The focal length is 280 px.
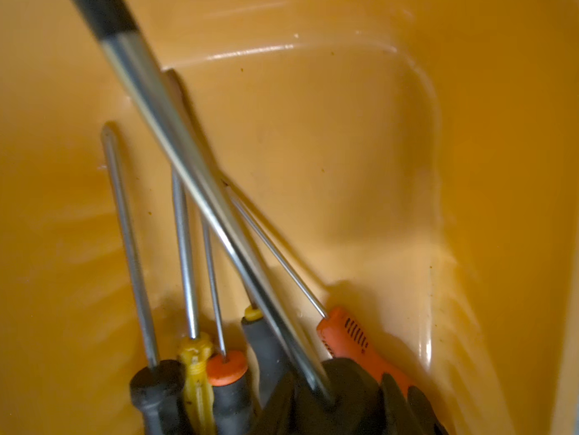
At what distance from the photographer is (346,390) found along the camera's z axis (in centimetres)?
7.8

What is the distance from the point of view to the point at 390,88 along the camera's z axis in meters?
0.106

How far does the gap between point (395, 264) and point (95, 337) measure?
0.422ft

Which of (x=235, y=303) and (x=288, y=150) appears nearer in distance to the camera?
(x=288, y=150)

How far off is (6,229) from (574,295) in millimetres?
160

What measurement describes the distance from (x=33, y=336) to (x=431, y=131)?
15.8 cm

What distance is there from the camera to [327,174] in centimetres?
12.0

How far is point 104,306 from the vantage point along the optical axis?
12.8cm

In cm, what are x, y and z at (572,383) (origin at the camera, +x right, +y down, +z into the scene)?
(7.1, 3.9, 6.0)

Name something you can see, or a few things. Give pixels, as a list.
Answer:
- teal-and-black rubber-handled screwdriver (335, 405)

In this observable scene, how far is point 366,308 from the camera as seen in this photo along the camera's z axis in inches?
5.16

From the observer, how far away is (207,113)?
0.125m

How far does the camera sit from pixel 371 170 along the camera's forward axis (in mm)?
115

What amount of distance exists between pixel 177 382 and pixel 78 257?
0.063 metres

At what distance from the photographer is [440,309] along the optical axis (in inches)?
4.78

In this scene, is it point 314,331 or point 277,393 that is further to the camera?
point 314,331

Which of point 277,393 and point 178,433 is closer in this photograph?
point 277,393

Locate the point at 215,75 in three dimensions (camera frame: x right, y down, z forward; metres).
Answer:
(-0.029, -0.052, 0.119)
